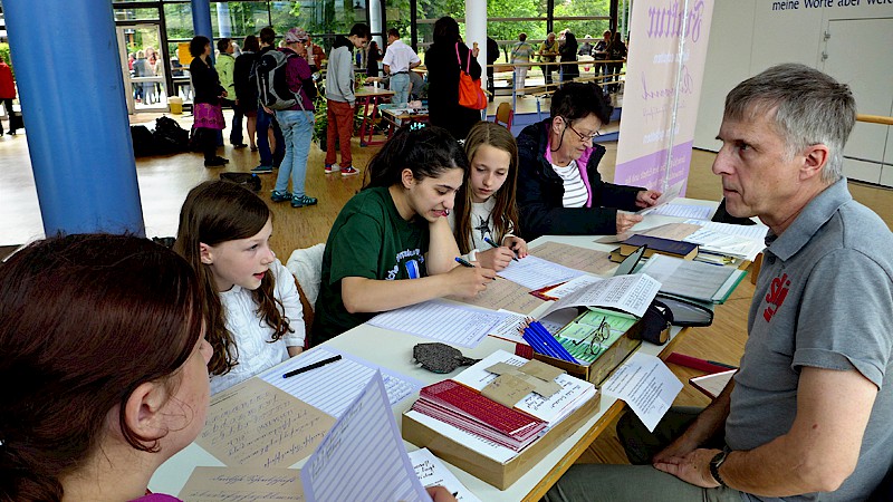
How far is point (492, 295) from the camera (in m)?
1.873
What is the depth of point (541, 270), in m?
2.111
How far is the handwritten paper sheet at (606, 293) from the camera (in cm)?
162.5
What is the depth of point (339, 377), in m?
1.362
